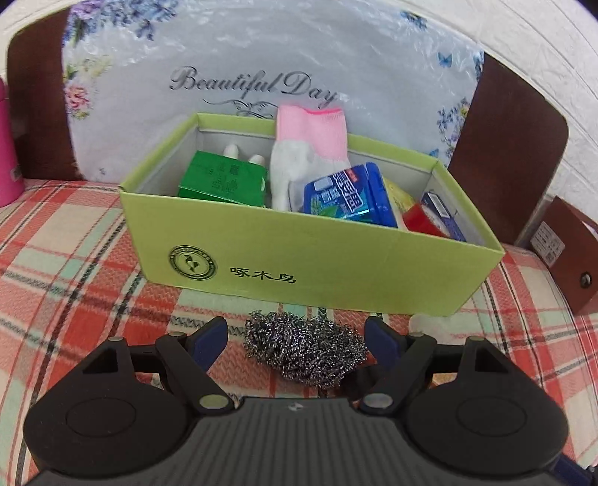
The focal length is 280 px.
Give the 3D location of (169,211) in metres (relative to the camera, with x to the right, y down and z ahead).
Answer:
(-0.075, -0.025, 0.153)

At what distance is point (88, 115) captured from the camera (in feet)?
0.78

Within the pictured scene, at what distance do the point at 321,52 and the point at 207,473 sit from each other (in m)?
0.30

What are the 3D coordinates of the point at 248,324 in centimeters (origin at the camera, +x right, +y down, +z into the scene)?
(-2.8, 4.3, 16.3)

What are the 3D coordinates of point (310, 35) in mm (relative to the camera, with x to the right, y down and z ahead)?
(14, -207, 205)

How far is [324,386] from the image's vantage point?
150 millimetres

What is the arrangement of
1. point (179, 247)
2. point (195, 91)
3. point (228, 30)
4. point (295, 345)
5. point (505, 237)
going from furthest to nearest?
point (505, 237)
point (195, 91)
point (228, 30)
point (179, 247)
point (295, 345)

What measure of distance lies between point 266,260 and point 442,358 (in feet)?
0.40

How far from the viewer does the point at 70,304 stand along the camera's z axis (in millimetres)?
169

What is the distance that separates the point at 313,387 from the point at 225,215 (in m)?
0.12

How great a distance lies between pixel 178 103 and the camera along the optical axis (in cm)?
24.7

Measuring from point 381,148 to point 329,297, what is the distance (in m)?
0.17

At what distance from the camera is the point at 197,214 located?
154 mm

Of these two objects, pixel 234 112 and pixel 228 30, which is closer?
pixel 228 30

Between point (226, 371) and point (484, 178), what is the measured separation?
372 millimetres

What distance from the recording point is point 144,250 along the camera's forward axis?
17.7 centimetres

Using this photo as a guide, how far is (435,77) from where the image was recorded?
22.4 centimetres

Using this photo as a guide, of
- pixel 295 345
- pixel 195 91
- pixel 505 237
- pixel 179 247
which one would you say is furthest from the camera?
pixel 505 237

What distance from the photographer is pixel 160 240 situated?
0.558 feet

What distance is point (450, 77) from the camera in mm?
220

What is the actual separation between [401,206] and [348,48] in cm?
16.5

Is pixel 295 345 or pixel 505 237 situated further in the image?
pixel 505 237

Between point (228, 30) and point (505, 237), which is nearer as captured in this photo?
point (228, 30)
